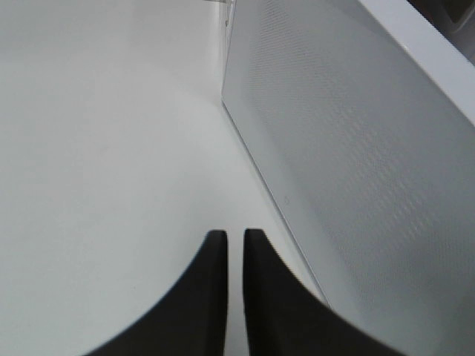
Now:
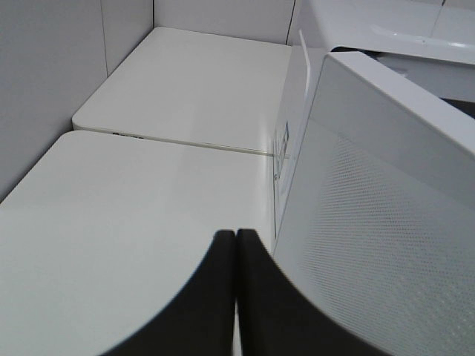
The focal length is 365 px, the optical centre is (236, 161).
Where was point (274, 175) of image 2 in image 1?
[226, 21]
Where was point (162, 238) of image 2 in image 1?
[124, 81]
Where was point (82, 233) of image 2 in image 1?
[49, 80]
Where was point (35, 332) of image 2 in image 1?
[29, 157]
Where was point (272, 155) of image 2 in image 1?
[224, 1]
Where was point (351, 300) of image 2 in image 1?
[274, 113]
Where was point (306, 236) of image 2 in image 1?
[244, 69]
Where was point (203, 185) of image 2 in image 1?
[157, 32]
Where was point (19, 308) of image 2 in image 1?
[10, 140]
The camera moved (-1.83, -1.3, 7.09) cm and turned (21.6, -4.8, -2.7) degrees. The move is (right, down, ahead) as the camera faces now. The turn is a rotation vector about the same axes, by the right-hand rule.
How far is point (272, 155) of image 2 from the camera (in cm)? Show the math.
In image 1: (224, 1)
Lens distortion: small
Without the rotation = (224, 1) rotated by (-21.6, 4.8, 2.7) degrees = (258, 148)
Parallax in x = 258 − 272 = -14 px
Pixels from centre = 258 − 236 = 22 px
Depth = (focal length × move right − pixels from centre × move ahead) ÷ parallax = (365 × (-1.83) − 22 × 7.09) ÷ (-14) = (-667.95 − 155.98) ÷ (-14) = -823.93 ÷ (-14) = 58.9 cm
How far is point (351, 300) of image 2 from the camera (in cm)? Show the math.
In image 1: (274, 113)
Lens distortion: small
Without the rotation = (274, 113) rotated by (-21.6, 4.8, 2.7) degrees = (306, 256)
Parallax in x = 306 − 351 = -45 px
Pixels from centre = 306 − 236 = 70 px
Depth = (focal length × move right − pixels from centre × move ahead) ÷ parallax = (365 × (-1.83) − 70 × 7.09) ÷ (-45) = (-667.95 − 496.3) ÷ (-45) = -1164.25 ÷ (-45) = 25.9 cm
